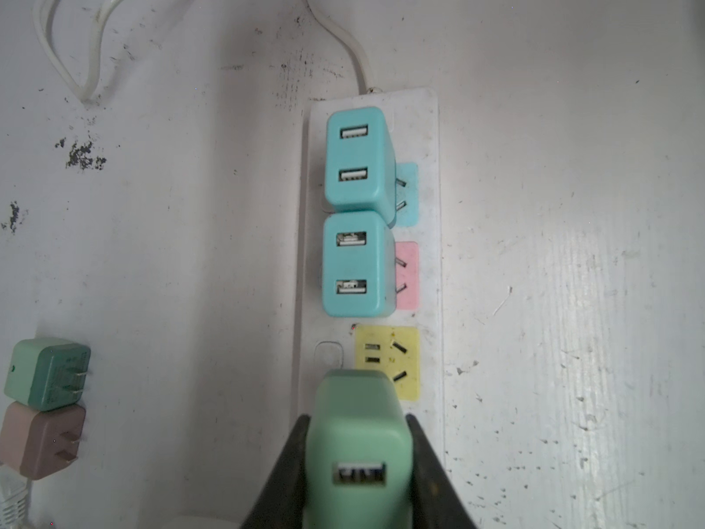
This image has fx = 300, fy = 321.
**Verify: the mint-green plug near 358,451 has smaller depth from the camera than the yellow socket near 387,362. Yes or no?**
Yes.

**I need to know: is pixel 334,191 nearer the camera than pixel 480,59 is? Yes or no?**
Yes.

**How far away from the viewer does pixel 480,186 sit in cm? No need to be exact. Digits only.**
18

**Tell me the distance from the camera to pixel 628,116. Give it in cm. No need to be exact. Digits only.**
17

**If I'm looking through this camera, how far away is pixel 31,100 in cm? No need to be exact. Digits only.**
30

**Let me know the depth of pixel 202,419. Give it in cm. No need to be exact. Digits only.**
21

